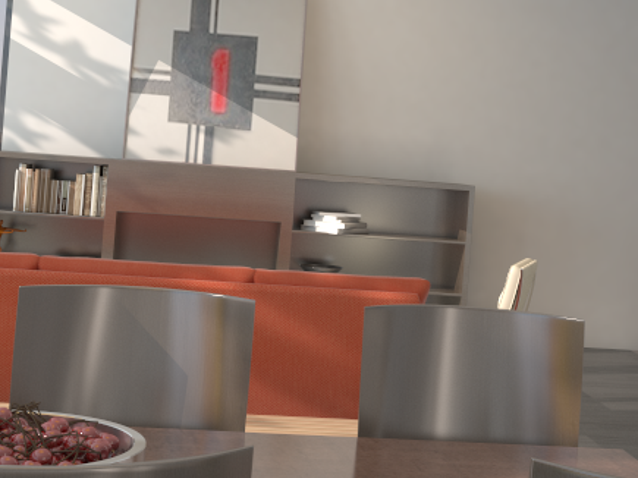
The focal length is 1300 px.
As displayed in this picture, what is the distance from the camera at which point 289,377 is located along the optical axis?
477cm

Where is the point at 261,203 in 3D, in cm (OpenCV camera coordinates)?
(-38, -25, 884)

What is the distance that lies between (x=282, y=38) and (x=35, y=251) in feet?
7.50

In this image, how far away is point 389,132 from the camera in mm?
9563

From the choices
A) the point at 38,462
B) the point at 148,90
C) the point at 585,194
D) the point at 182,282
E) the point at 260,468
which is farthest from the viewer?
the point at 585,194

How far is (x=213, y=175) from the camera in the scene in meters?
8.80

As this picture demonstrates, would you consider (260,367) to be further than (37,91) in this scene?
No

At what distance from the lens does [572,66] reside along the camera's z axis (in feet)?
31.6

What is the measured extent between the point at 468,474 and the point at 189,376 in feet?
2.20

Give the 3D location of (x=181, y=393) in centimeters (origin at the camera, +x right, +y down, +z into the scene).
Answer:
(-29, 32, 277)

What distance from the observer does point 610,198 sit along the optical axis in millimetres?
9732

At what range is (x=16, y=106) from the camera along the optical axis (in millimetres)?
9336

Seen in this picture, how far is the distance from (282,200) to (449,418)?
608 cm

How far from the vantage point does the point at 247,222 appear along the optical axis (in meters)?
8.85

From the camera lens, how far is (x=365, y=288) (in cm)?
479

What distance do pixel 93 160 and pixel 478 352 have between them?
621 centimetres

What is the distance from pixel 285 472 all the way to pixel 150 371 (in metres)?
0.56

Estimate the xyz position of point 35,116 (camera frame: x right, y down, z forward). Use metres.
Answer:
(-2.01, -0.88, 9.36)

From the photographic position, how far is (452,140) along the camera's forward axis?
9601 mm

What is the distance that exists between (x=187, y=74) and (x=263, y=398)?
4763 mm

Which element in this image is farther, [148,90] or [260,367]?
[148,90]

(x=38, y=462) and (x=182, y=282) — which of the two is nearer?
(x=38, y=462)

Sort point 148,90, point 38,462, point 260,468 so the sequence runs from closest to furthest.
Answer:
point 38,462
point 260,468
point 148,90
